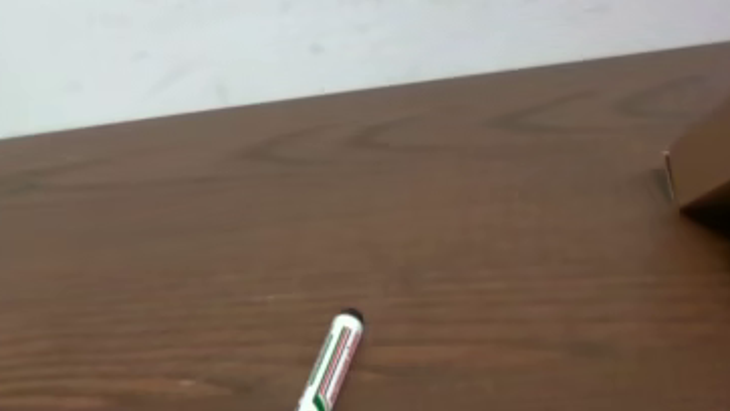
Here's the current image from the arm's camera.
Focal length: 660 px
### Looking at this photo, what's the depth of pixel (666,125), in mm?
511 millimetres.

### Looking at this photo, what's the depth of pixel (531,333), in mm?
335 millimetres.

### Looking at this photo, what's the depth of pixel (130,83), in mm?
575 millimetres.

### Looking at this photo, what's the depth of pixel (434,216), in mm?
429 millimetres.

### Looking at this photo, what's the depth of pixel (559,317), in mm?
344 millimetres.

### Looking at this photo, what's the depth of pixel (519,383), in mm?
306 millimetres.

